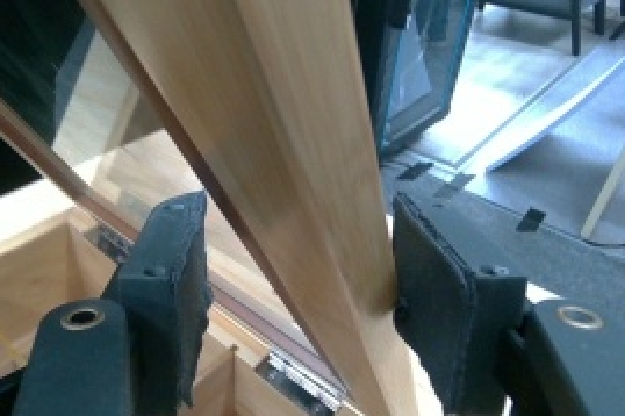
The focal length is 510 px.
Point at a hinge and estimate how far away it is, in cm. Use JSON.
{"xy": [286, 375], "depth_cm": 21.7}
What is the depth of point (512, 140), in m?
1.946
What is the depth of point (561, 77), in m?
2.465
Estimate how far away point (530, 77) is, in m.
2.467
